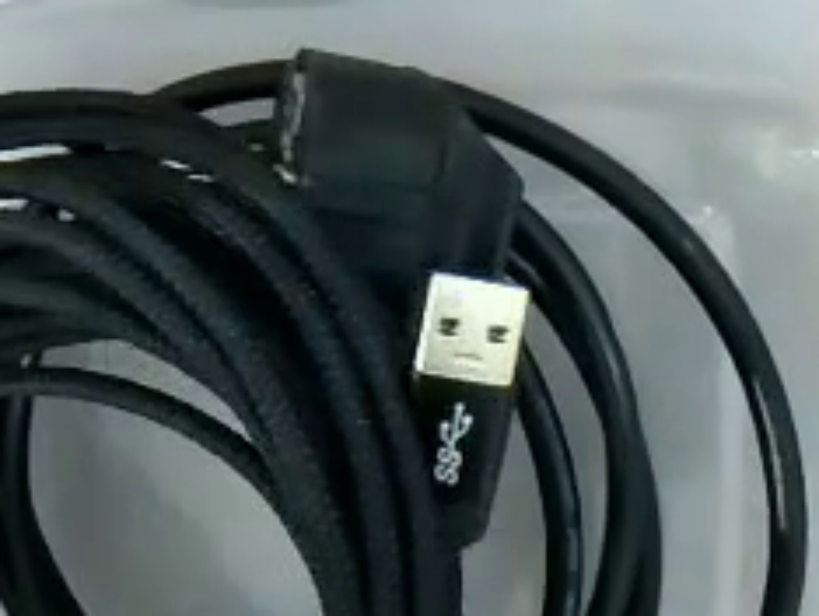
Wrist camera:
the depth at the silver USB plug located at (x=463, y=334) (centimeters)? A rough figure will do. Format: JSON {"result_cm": 17}
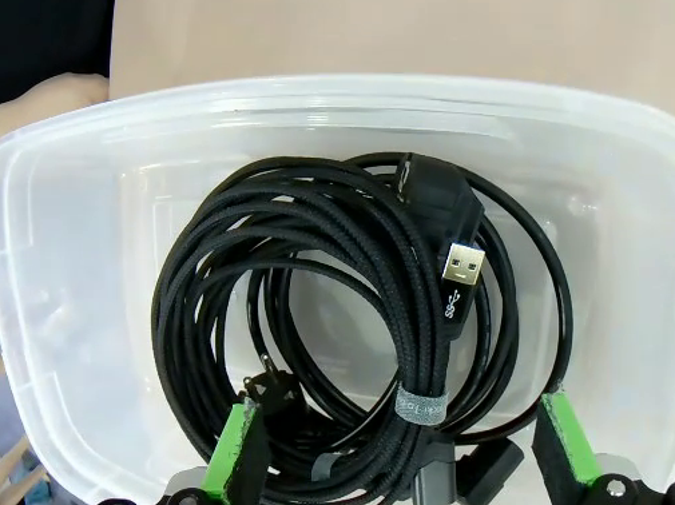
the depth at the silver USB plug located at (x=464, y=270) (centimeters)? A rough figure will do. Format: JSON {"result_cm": 18}
